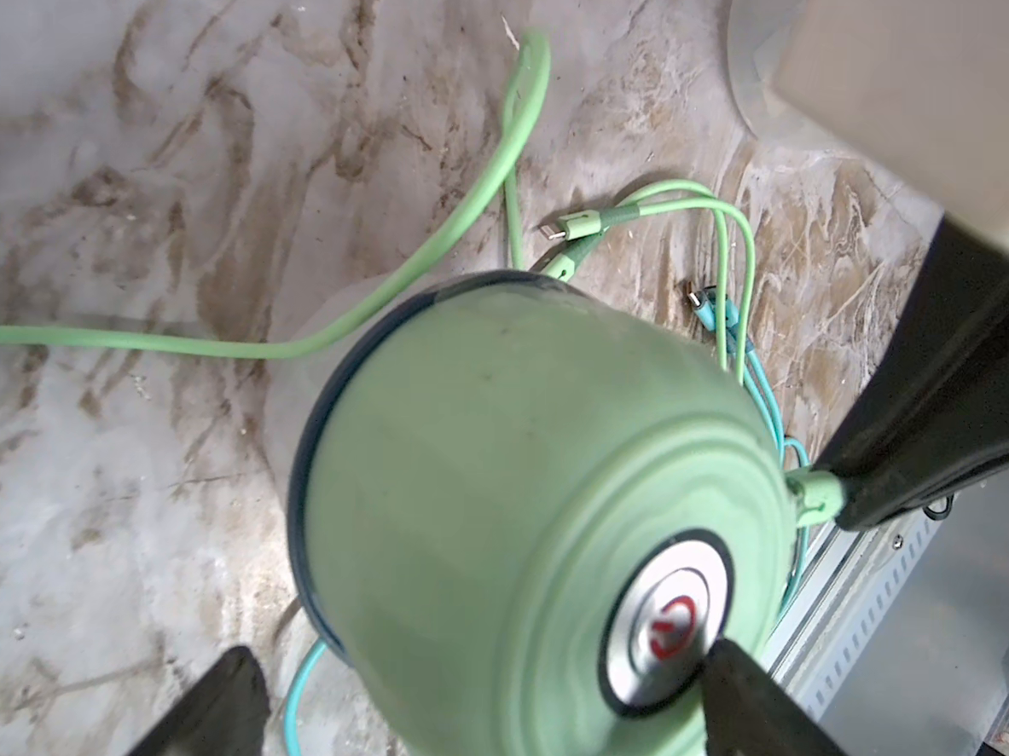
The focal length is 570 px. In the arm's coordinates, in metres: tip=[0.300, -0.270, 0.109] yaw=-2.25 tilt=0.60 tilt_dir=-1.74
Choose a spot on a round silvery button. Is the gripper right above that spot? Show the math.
Round silvery button: at (660, 614)
Where the gripper would land: (482, 671)
Offset right in the picture ≈ 0.016 m
Offset up in the picture ≈ 0.017 m
Picture right, in the arm's axes = (cos(yaw), sin(yaw)) = (cos(-2.25), sin(-2.25)) = (-0.628, -0.778)
Picture up, in the arm's axes = (-sin(yaw), cos(yaw)) = (0.778, -0.628)
Move = offset right × picture right + offset up × picture up = 0.016 × (-0.628, -0.778) + 0.017 × (0.778, -0.628) = (0.003, -0.023) m
Goal = tip + move = (0.300, -0.270) + (0.003, -0.023) = (0.303, -0.293) m
Distance to move = √(0.003² + (-0.023)²) = 0.023 m
Lined up (within 0.02 m)? 0.023 ≥ 0.02, so no
